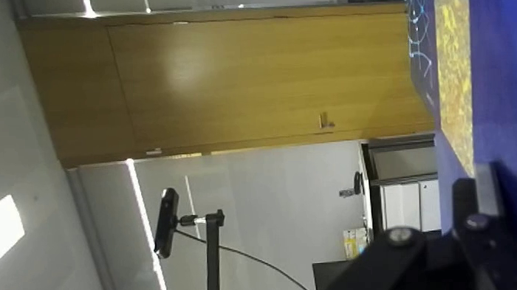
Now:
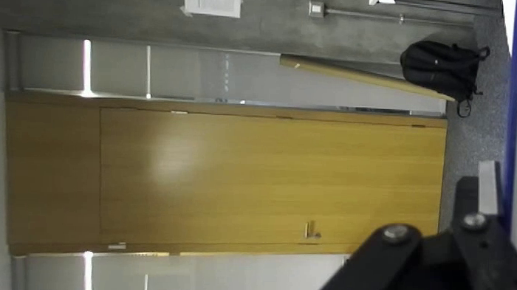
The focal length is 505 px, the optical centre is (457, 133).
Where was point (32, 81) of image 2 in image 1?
[37, 8]
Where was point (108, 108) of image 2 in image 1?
[113, 26]
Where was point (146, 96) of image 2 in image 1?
[146, 10]
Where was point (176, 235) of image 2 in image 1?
[204, 137]
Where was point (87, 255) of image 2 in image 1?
[129, 162]
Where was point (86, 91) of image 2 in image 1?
[88, 12]
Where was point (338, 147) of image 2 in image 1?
[337, 41]
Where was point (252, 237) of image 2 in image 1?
[272, 132]
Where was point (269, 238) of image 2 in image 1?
[287, 132]
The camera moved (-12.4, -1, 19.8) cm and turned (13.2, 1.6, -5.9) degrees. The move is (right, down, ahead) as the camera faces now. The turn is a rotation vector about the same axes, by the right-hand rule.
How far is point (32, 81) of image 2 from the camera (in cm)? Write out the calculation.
Same point in image 1: (37, 8)
Lens distortion: small
Corrected for the turn = (37, 8) rotated by (-13.2, -1.6, 5.9) degrees = (39, 83)
Shift in x = 39 - 32 = 7 px, too small to triangulate
Estimated depth ≈ 321.0 cm
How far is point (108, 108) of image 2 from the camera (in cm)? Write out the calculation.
Same point in image 1: (113, 26)
Lens distortion: small
Corrected for the turn = (113, 26) rotated by (-13.2, -1.6, 5.9) degrees = (109, 108)
Shift in x = 109 - 108 = 1 px, too small to triangulate
Estimated depth ≈ 322.5 cm
